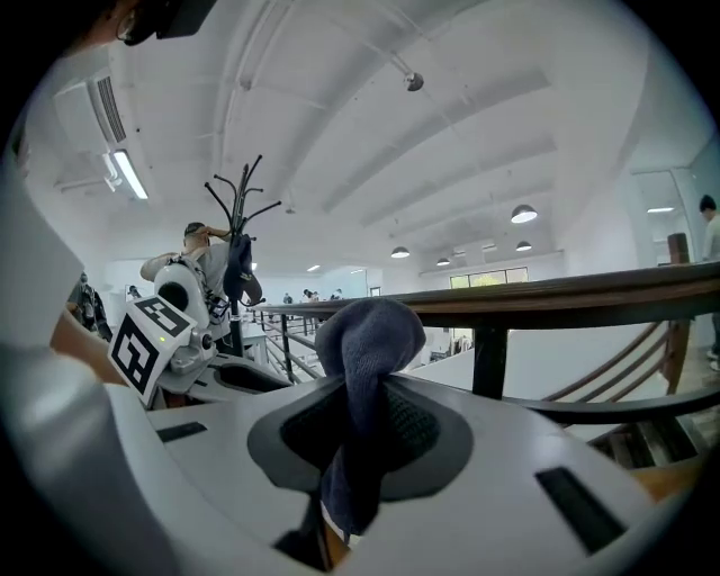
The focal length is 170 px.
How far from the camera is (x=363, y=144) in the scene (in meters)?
3.045

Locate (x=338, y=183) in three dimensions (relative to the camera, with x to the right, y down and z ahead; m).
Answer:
(-0.660, -3.085, 4.304)

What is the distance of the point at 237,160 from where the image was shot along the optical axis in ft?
8.673

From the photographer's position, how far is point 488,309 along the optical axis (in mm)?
227

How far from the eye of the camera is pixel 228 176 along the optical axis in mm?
2931

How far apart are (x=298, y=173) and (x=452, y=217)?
529.9cm

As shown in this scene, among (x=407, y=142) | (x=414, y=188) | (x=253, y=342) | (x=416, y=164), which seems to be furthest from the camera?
(x=414, y=188)

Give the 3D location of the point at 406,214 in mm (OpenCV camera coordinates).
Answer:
(1640, -2878, 5773)

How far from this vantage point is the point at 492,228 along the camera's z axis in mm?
5930

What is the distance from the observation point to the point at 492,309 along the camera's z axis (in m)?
0.223

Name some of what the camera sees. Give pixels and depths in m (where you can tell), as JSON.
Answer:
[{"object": "dark blue cloth", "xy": [366, 370]}, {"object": "coat rack", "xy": [236, 224], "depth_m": 0.646}]

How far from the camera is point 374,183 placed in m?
4.384

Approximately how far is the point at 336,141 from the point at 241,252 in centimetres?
378.4

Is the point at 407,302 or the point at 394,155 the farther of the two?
the point at 394,155

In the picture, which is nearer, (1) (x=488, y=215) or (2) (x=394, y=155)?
(2) (x=394, y=155)

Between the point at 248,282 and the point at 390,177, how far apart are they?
487.6 cm

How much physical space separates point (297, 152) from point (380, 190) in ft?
8.685

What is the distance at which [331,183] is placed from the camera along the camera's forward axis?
427.1 cm
